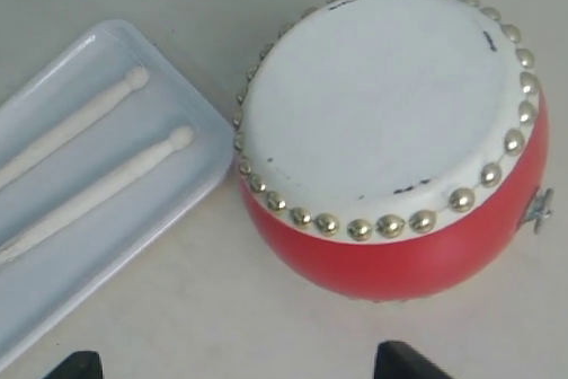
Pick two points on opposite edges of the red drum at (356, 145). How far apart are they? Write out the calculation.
Actual size ≈ 12.3 cm
Endpoints: (238, 155), (547, 130)
Size in the image = √((547 - 238)² + (155 - 130)²) = 310 px
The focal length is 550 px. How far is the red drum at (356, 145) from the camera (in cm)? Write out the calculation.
Distance = focal length · actual size / size in the image = 550 · 12.3 / 310 = 21.8 cm
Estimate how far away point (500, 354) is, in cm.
26.7
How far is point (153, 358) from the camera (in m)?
0.329
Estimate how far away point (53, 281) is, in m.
0.375
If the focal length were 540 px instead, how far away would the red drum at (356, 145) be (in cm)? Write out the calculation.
Distance = focal length · actual size / size in the image = 540 · 12.3 / 310 = 21.4 cm
